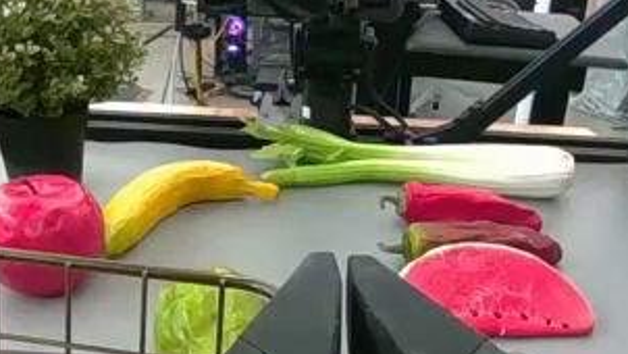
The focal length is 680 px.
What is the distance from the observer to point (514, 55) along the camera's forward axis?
78.6cm

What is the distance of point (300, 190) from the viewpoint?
500 mm

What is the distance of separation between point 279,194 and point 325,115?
159mm

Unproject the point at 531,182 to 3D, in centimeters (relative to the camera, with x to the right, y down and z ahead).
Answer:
(16.6, 0.4, 52.5)

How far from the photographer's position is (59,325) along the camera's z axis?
339mm

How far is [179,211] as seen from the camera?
1.524 ft

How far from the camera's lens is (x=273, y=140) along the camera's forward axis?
1.950ft

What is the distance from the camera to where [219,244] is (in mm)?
420

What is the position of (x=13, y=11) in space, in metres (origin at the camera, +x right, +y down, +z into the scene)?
(-0.221, -0.122, 0.482)

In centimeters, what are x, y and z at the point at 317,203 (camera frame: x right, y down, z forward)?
(0.1, 1.8, 47.7)

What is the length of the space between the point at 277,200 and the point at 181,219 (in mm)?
70

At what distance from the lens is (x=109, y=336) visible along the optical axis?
1.092 ft

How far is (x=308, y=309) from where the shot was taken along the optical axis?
0.272 feet

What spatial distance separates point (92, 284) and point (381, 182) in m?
0.243

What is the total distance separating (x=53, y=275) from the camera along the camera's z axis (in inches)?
13.81

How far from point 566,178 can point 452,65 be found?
0.297 meters

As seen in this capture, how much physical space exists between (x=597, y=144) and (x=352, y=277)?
0.612m
